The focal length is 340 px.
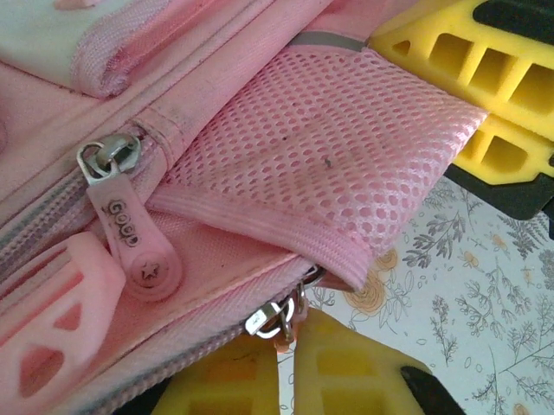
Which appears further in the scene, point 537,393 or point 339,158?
point 537,393

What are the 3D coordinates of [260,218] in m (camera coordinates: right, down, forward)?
(-0.004, 0.002, 0.072)

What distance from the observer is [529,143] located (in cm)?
8.5

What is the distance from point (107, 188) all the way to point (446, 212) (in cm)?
34.3

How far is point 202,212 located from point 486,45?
77mm

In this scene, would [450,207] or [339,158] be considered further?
[450,207]

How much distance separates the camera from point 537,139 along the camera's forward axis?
0.277 feet

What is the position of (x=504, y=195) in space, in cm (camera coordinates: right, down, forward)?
(6.6, -0.4, 9.8)

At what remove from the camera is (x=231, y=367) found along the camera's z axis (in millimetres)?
67

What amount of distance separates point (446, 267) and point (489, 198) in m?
0.231

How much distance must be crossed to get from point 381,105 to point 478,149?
3.3cm

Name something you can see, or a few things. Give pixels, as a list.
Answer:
- mesh pocket (329,156)

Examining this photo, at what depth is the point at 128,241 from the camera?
0.233 ft

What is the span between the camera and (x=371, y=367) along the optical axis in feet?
0.213

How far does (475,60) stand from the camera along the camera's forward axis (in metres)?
0.082

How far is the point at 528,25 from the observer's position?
0.072 metres

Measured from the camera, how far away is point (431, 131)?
0.079 m

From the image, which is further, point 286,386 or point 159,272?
point 286,386
